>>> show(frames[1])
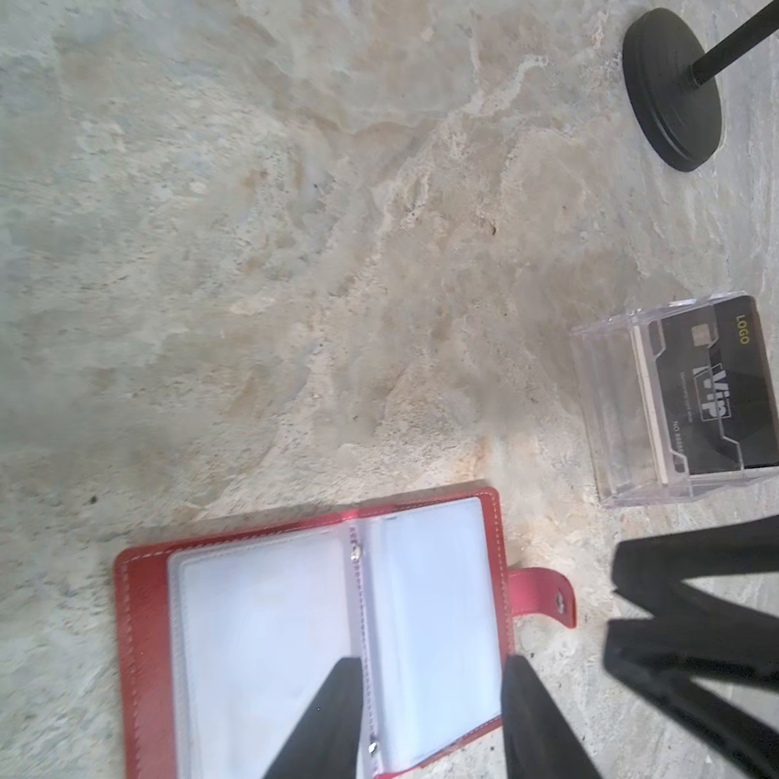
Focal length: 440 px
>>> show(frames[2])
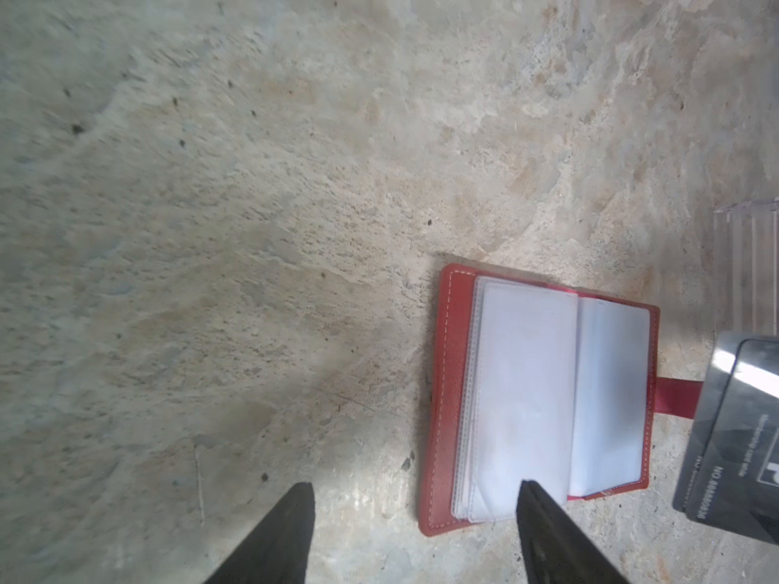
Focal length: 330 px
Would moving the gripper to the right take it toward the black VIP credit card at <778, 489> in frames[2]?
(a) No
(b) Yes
(b)
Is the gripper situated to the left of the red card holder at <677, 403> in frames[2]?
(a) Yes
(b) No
(a)
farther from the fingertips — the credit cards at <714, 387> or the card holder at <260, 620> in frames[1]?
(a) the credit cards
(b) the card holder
(a)
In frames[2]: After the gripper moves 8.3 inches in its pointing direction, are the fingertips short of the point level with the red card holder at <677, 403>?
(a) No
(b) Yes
(a)
